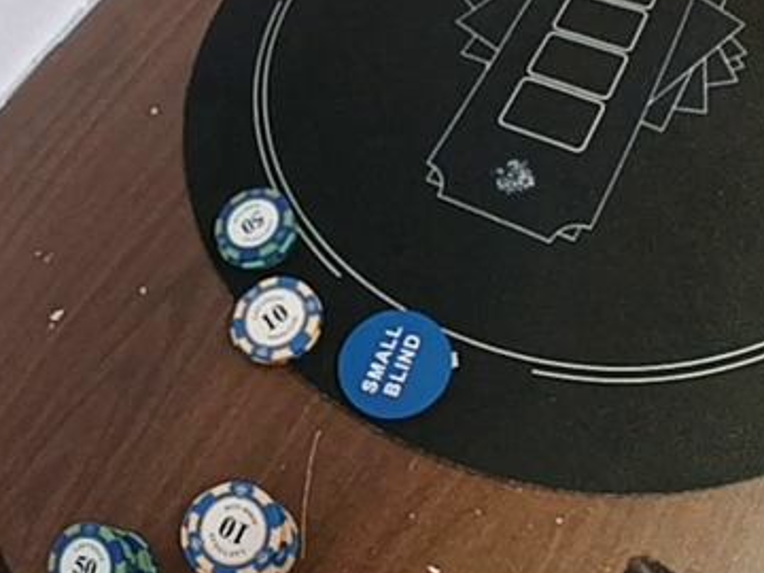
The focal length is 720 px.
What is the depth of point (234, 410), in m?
0.315
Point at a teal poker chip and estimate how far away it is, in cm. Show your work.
Position in the image: (257, 223)
Opposite edges: (215, 229), (296, 229)
Apparent size = 296 - 215 = 81 px
Actual size ≈ 4.1 cm
Depth = focal length × actual size / apparent size = 720 × 4.1 / 81 = 36.4 cm
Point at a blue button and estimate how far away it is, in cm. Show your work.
Position in the image: (395, 366)
Opposite edges: (354, 405), (435, 324)
Apparent size = √((435 - 354)² + (405 - 324)²) = 115 px
Actual size ≈ 4.8 cm
Depth = focal length × actual size / apparent size = 720 × 4.8 / 115 = 30.1 cm
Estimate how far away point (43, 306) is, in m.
0.381
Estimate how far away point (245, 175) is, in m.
0.376
